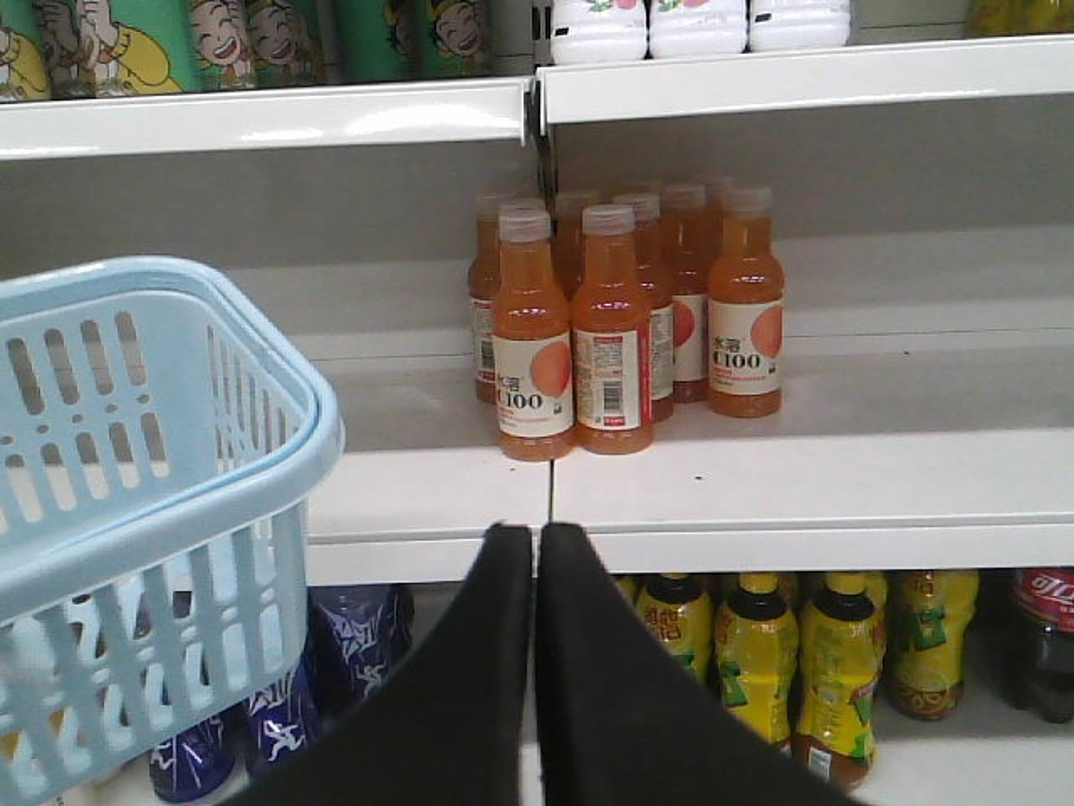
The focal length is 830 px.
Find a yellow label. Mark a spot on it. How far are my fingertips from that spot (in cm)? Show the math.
Where the fingertips would meet: pixel (534, 584), depth ≈ 12.0 cm
Yellow label: pixel (755, 650), depth ≈ 66.9 cm
Ahead = object depth − fingertip depth = 66.9 − 12.0 = 54.9 cm
Right of the fingertips ≈ 17.8 cm
Down from the fingertips ≈ 18.9 cm
Straight-line distance = √(ahead² + right² + down²) = √(54.9² + 17.8² + 18.9²) = 60.7 cm
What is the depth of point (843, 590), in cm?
66.2
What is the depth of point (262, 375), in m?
0.34
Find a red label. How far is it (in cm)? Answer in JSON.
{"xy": [1042, 588], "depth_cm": 73.0}
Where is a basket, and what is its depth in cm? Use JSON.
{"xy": [170, 435], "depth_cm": 45.6}
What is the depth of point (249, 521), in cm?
27.3
